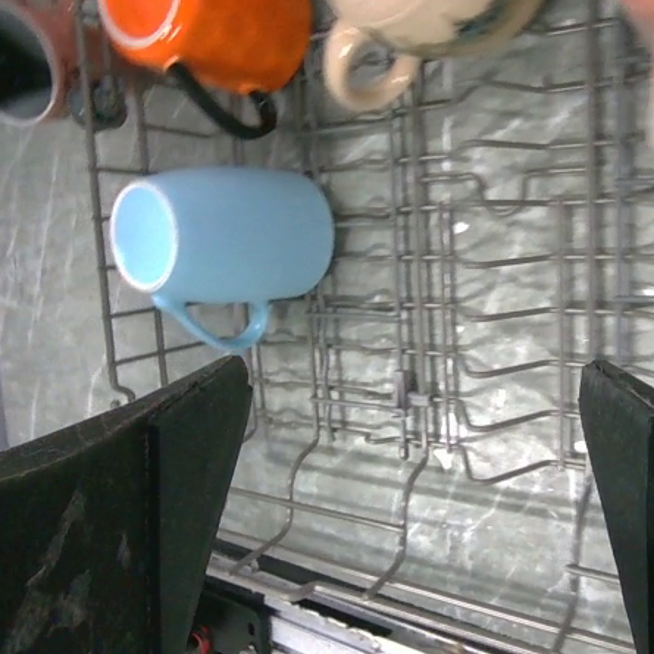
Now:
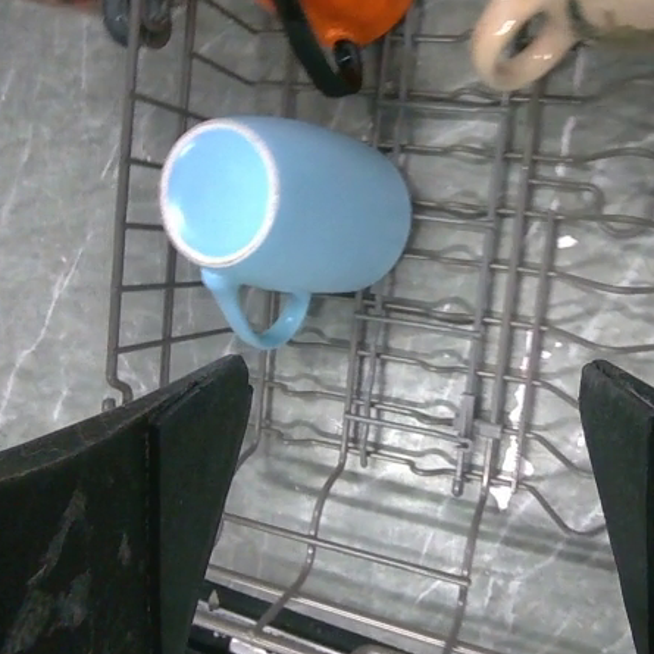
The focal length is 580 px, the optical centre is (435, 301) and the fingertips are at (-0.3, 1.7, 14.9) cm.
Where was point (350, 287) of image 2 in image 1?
[294, 291]
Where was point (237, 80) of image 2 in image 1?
[197, 136]
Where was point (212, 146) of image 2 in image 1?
[134, 200]
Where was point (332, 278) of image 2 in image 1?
[268, 286]
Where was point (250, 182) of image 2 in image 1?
[160, 223]
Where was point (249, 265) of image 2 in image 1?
[174, 286]
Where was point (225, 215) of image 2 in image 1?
[150, 250]
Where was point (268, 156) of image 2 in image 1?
[166, 201]
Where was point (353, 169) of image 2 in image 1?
[260, 196]
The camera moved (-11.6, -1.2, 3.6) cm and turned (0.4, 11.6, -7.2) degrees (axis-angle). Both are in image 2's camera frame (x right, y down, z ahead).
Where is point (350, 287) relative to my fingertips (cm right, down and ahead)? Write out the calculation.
In image 1: (294, 291)
Lens distortion: small
Corrected for the turn = (294, 291) rotated by (-0.4, -11.6, 7.2) degrees = (164, 268)
Shift in x = 164 - 350 = -186 px
Pixels from centre = 164 - 435 = -271 px
Depth = (focal length * move right - pixels from centre * move ahead) / shift = (580 * (-11.6) - (-271) * 3.6) / (-186) = (-6728 - (-975.6)) / (-186) = -5752.4 / (-186) = 30.9 cm
Right of the camera = (x - centre x) * depth / focal length = (350 - 435) * 30.9 / 580 = -4.5 cm
Down from the camera = (y - centre y) * depth / focal length = (287 - 301) * 30.9 / 580 = -0.7 cm
Offset = (right, down, depth) - fingertips = (-4.5, -0.7, 30.9) - (-0.3, 1.7, 14.9) = (-4.2, -2.4, 16.0) cm
Would closing now pinch that exact spot? no
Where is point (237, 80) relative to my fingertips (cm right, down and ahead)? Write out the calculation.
In image 1: (197, 136)
Lens distortion: small
Corrected for the turn = (197, 136) rotated by (-0.4, -11.6, 7.2) degrees = (72, 83)
Shift in x = 72 - 237 = -165 px
Pixels from centre = 72 - 435 = -363 px
Depth = (focal length * move right - pixels from centre * move ahead) / shift = (580 * (-11.6) - (-363) * 3.6) / (-165) = (-6728 - (-1306.8)) / (-165) = -5421.2 / (-165) = 32.9 cm
Right of the camera = (x - centre x) * depth / focal length = (237 - 435) * 32.9 / 580 = -11.2 cm
Down from the camera = (y - centre y) * depth / focal length = (80 - 301) * 32.9 / 580 = -12.5 cm
Offset = (right, down, depth) - fingertips = (-11.2, -12.5, 32.9) - (-0.3, 1.7, 14.9) = (-10.9, -14.2, 18.0) cm
Would closing now pinch that exact spot? no
